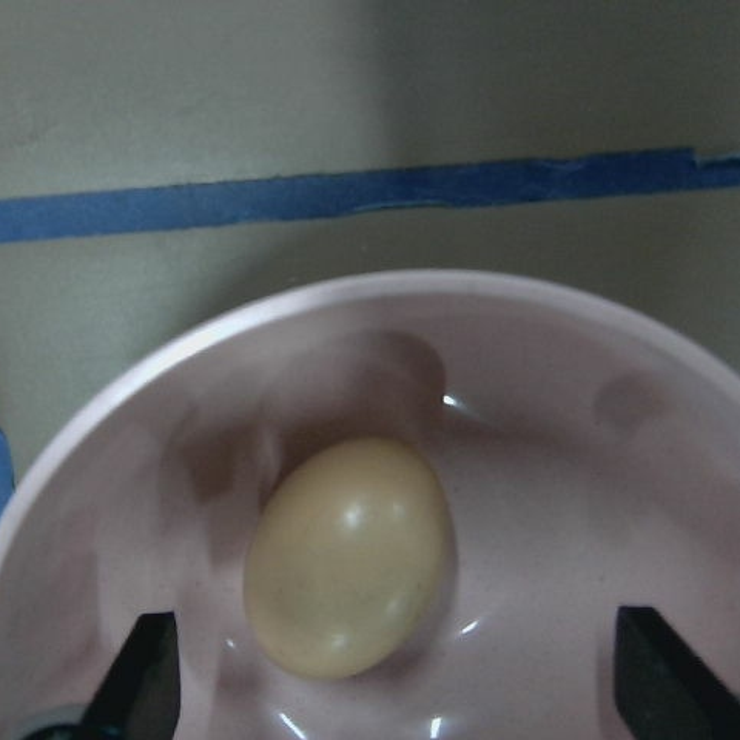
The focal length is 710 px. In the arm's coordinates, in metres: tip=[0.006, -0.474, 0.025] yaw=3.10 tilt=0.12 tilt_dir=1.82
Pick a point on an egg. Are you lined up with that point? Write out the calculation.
Egg: at (352, 554)
Where the gripper would land: (391, 629)
Error right in the picture ~ -0.009 m
Error up in the picture ~ 0.023 m
Picture right, in the arm's axes = (cos(yaw), sin(yaw)) = (cos(3.10), sin(3.10)) = (-0.999, 0.042)
Picture up, in the arm's axes = (-sin(yaw), cos(yaw)) = (-0.042, -0.999)
Move = error right * picture right + error up * picture up = -0.009 * (-0.999, 0.042) + 0.023 * (-0.042, -0.999) = (0.008, -0.023) m
Target = tip + move = (0.006, -0.474) + (0.008, -0.023) = (0.014, -0.497) m
Length of the move = sqrt(0.008**2 + (-0.023)**2) = 0.024 m
Lined up (within 0.02 m)? 0.024 >= 0.02, so no
